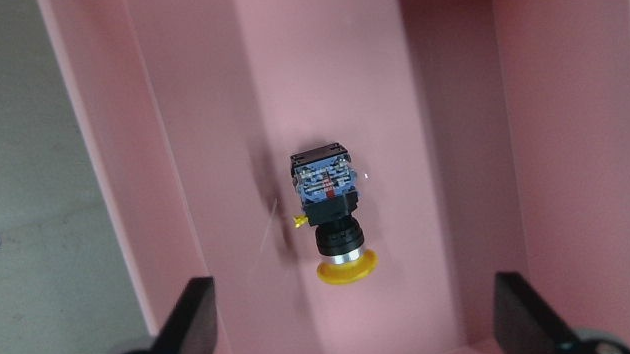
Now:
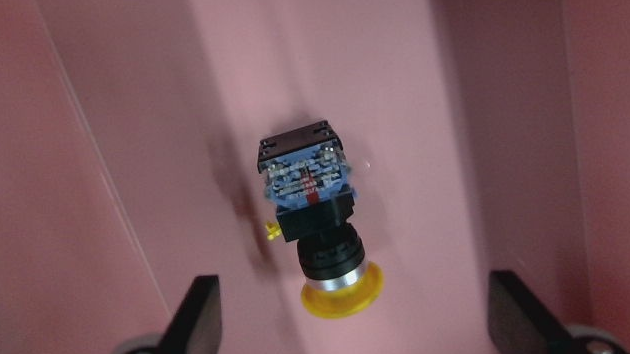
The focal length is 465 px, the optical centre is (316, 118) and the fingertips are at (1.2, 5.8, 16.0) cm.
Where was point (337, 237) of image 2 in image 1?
[346, 224]
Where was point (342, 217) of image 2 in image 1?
[350, 209]
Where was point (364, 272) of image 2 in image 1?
[363, 253]
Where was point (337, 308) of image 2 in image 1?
[343, 276]
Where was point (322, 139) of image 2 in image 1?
[337, 153]
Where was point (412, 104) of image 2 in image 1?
[398, 133]
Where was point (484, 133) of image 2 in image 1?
[449, 155]
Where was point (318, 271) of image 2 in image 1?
[331, 248]
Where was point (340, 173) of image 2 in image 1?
[350, 177]
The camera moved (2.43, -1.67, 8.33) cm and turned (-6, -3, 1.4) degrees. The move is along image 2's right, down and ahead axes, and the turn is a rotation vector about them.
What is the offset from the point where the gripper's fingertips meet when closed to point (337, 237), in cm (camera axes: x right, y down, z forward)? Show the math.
In image 1: (346, 224)
Lens distortion: small
Without the rotation = (346, 224) rotated by (6, 3, -1.4) degrees = (372, 173)
Shift in y = 173 - 237 = -64 px
Pixels from centre = 173 - 118 = 55 px
Depth = (focal length * move down - pixels from centre * move ahead) / shift = (465 * (-1.67) - 55 * 8.33) / (-64) = (-776.55 - 458.15) / (-64) = -1234.7 / (-64) = 19.3 cm
Right of the camera = (x - centre x) * depth / focal length = (337 - 316) * 19.3 / 465 = 0.9 cm
Down from the camera = (y - centre y) * depth / focal length = (237 - 118) * 19.3 / 465 = 4.9 cm
From the fingertips = (right, down, depth) - fingertips = (0.9, 4.9, 19.3) - (1.2, 5.8, 16.0) = (-0.3, -0.9, 3.3) cm
Is that point where the fingertips would close? no
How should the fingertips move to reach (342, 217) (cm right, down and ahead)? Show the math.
In image 1: (350, 209)
Lens distortion: small
Without the rotation = (350, 209) rotated by (6, 3, -1.4) degrees = (376, 158)
Shift in y = 158 - 217 = -59 px
Pixels from centre = 158 - 118 = 40 px
Depth = (focal length * move down - pixels from centre * move ahead) / shift = (465 * (-1.67) - 40 * 8.33) / (-59) = (-776.55 - 333.2) / (-59) = -1109.75 / (-59) = 18.8 cm
Right of the camera = (x - centre x) * depth / focal length = (342 - 316) * 18.8 / 465 = 1.1 cm
Down from the camera = (y - centre y) * depth / focal length = (217 - 118) * 18.8 / 465 = 4.0 cm
From the fingertips = (right, down, depth) - fingertips = (1.1, 4.0, 18.8) - (1.2, 5.8, 16.0) = (-0.1, -1.8, 2.8) cm
Is that point where the fingertips would close? no
